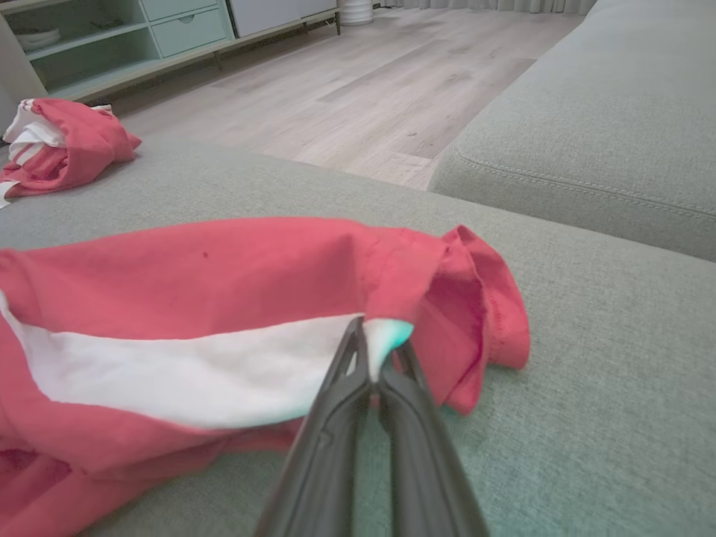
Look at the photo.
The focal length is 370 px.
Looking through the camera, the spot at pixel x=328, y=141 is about 52.9 in away.
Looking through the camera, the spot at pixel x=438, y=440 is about 2.4 in away.
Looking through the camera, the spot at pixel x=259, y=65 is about 90.1 in away.
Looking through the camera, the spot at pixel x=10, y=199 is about 15.4 in away.
